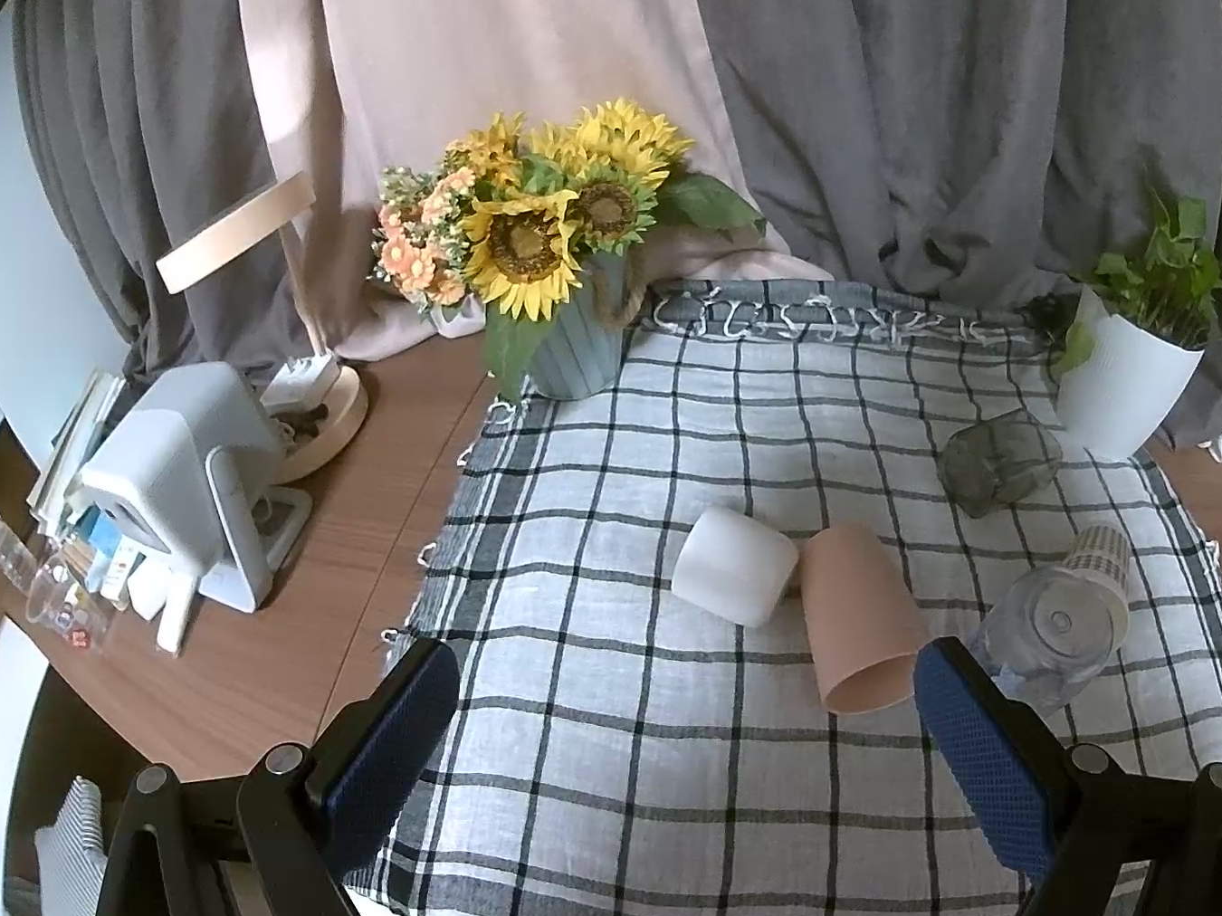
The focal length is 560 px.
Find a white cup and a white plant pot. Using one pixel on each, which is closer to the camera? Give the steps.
White cup: at (734, 565), depth ≈ 32.7 cm
White plant pot: at (1123, 386), depth ≈ 38.0 cm
Depths: 32.7 < 38.0
Answer: white cup
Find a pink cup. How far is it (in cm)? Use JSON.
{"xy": [858, 622], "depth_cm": 28.7}
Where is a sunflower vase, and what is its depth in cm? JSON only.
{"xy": [567, 341], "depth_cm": 47.4}
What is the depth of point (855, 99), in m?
0.384
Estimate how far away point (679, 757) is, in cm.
30.2
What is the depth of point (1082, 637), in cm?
20.6
